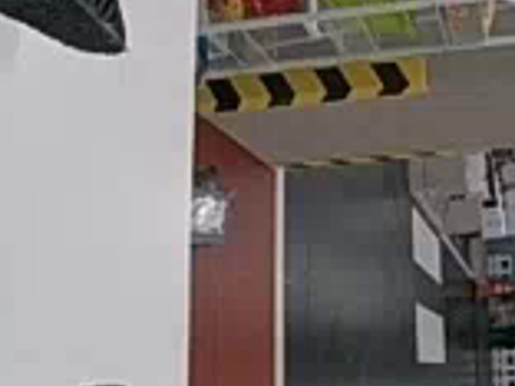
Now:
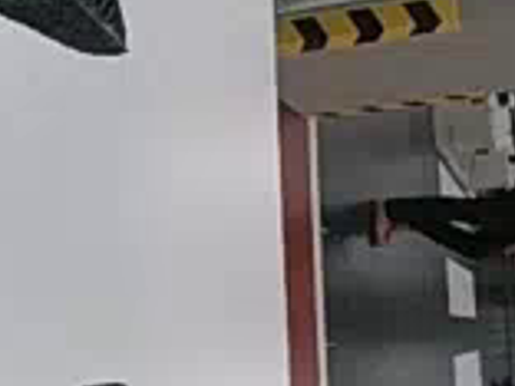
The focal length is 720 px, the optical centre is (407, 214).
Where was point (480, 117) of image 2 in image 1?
[455, 164]
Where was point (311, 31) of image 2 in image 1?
[279, 87]
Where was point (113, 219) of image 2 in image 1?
out of view
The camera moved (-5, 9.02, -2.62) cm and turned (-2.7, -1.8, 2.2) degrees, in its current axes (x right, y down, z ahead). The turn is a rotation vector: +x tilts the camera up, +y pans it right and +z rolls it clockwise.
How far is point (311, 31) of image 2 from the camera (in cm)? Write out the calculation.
In image 1: (279, 87)
Lens distortion: small
Corrected for the turn = (279, 87) rotated by (2.7, 1.8, -2.2) degrees = (296, 57)
Parallax in y = 57 - 31 = 26 px
Pixels from centre = 57 - 214 = -157 px
Depth = (focal length * move down - pixels from centre * move ahead) / parallax = (720 * 9.02 - (-157) * (-2.62)) / 26 = (6494.4 - 411.34) / 26 = 6083.06 / 26 = 234.0 cm
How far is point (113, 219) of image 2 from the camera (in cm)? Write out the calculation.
In image 1: out of view, so can't triangulate
Depth ≈ 40.4 cm
